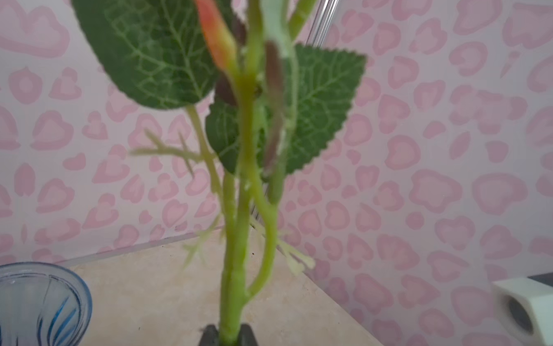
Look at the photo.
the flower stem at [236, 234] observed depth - 0.078 metres
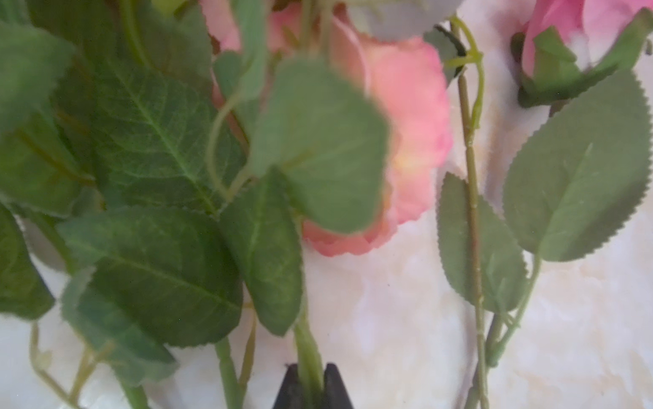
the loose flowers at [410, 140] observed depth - 0.072 metres
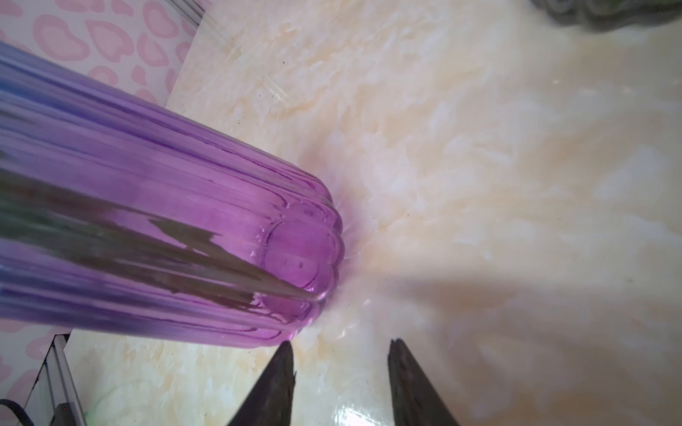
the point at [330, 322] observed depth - 0.148 metres
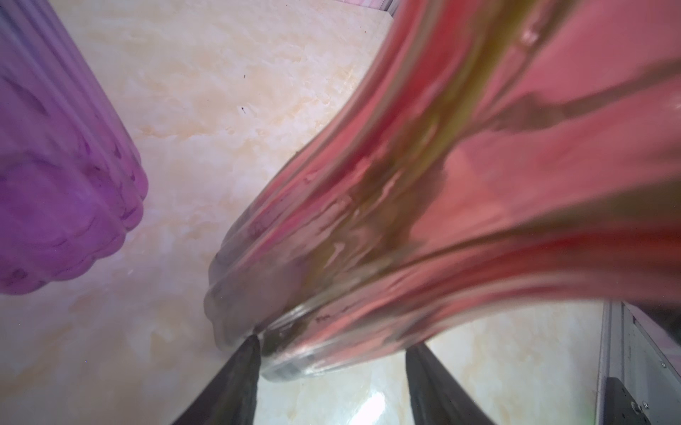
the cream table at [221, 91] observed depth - 0.241 metres
